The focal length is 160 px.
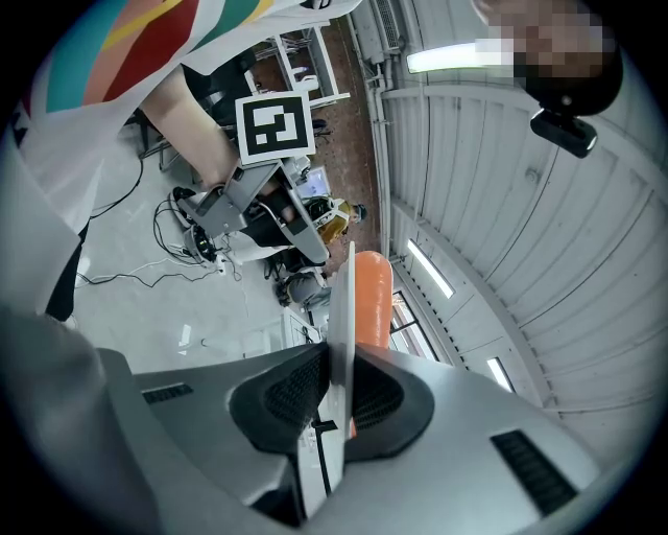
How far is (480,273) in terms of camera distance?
161.3 cm

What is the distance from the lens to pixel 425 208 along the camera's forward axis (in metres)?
2.322

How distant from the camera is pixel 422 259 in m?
2.343

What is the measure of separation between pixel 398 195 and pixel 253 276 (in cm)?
306.8

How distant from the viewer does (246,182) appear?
0.121 meters

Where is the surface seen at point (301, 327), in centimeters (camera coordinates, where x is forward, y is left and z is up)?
(102.9, 23.6, -42.4)

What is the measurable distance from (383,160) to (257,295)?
2924mm

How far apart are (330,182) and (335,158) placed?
1.412 ft

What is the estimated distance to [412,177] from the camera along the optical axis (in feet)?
7.490

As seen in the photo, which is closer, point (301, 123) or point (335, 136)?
point (301, 123)

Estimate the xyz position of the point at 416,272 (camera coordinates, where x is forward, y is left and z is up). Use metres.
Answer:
(3.449, -1.909, -0.148)

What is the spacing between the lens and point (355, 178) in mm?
2702

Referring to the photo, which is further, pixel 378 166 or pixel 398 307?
pixel 398 307

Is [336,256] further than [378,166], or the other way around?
[336,256]

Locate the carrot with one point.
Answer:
[372, 304]

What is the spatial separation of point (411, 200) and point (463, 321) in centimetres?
234.0

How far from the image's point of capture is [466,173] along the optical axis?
1324 millimetres

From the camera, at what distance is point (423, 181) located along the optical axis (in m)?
2.044
